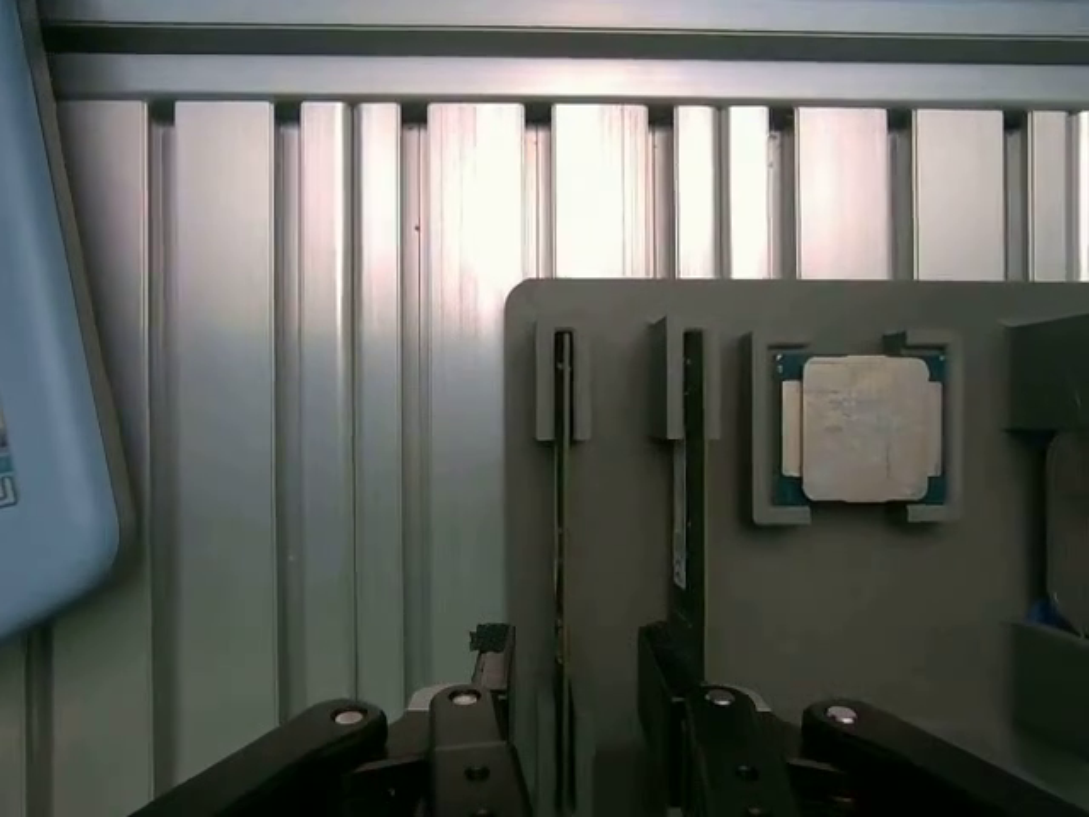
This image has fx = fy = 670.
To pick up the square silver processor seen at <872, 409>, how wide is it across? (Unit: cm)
4.2 cm.

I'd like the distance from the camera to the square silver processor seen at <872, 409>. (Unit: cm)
19.7 cm.

